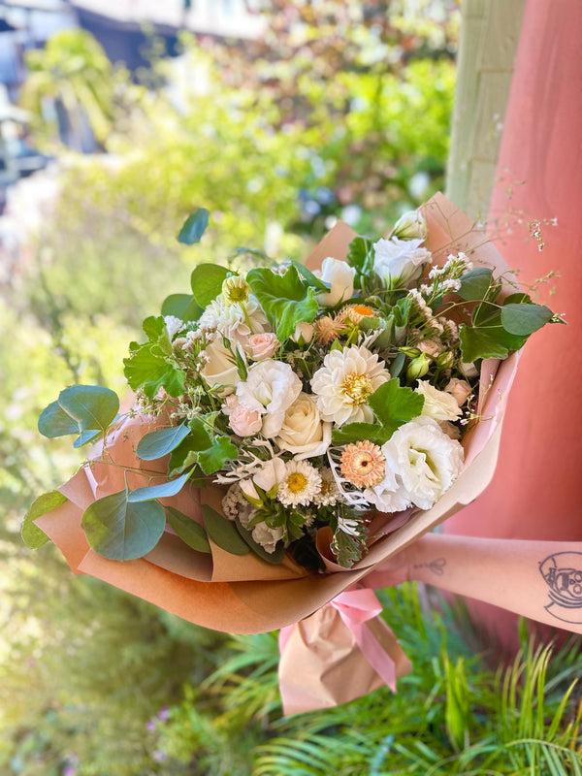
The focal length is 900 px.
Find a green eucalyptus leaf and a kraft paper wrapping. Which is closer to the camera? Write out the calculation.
Green eucalyptus leaf: at (123, 527), depth ≈ 72.8 cm
Kraft paper wrapping: at (288, 582), depth ≈ 83.5 cm
Compare the depths: 72.8 < 83.5
Closer to the camera: green eucalyptus leaf
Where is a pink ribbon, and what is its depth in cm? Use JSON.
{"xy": [361, 631], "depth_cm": 98.8}
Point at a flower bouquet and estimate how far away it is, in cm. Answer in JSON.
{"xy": [294, 432], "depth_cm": 75.1}
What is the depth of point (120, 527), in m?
0.728
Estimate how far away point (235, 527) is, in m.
0.809
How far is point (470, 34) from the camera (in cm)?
123.0
